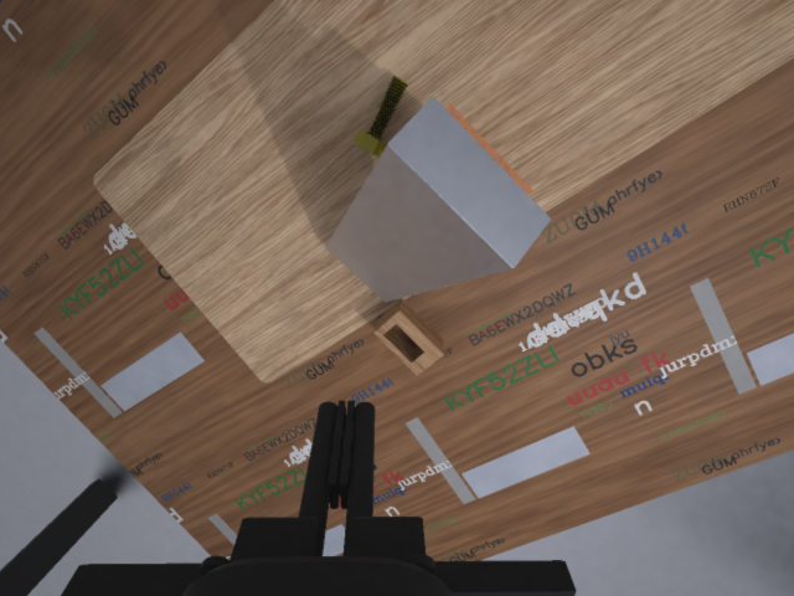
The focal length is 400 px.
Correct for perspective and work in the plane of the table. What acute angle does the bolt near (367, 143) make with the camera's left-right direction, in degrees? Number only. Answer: 62
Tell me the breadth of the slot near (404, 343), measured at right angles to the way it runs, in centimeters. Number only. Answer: 2
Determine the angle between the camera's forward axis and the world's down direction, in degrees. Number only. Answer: 20
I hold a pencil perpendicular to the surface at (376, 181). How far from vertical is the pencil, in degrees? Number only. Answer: 57
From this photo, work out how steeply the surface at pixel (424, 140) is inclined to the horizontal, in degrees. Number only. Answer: 33
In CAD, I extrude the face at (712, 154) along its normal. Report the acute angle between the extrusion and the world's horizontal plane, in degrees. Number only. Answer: 90
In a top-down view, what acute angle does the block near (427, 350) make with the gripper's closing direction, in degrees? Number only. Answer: 45
